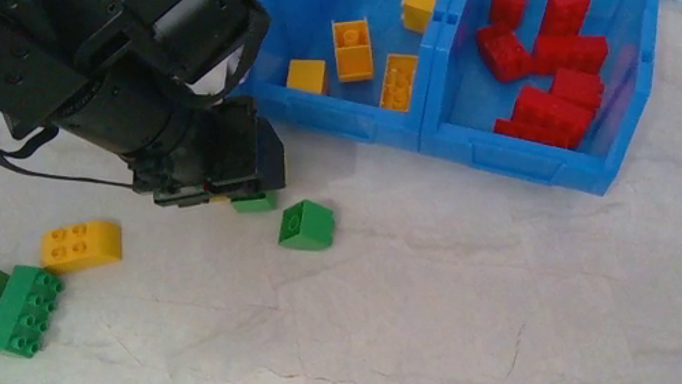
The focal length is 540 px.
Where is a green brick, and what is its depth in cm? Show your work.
Location: (19, 321)
Opposite edges: (8, 351), (40, 270)
Size in pixels = sqrt((40 - 8)^2 + (351 - 270)^2) = 87 px
True size: about 6.1 cm
Depth = focal length * true size / size in pixels = 540 * 6.1 / 87 = 37.9 cm
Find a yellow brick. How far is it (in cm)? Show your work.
Location: (89, 245)
Opposite edges: (76, 224), (85, 268)
Size in pixels = sqrt((85 - 76)^2 + (268 - 224)^2) = 45 px
True size: about 3.7 cm
Depth = focal length * true size / size in pixels = 540 * 3.7 / 45 = 44.4 cm
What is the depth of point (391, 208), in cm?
45.4
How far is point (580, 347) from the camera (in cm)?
39.9
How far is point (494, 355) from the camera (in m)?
0.398
